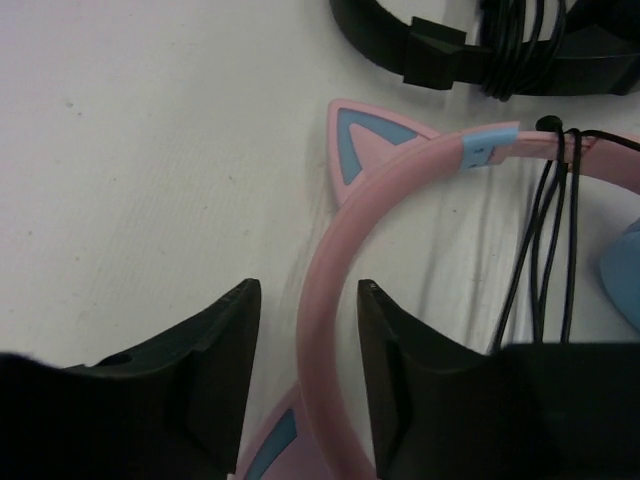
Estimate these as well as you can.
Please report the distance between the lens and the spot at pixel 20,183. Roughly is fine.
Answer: roughly 19 cm
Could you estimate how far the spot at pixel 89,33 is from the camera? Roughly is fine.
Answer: roughly 21 cm
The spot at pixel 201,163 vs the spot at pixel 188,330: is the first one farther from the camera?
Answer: yes
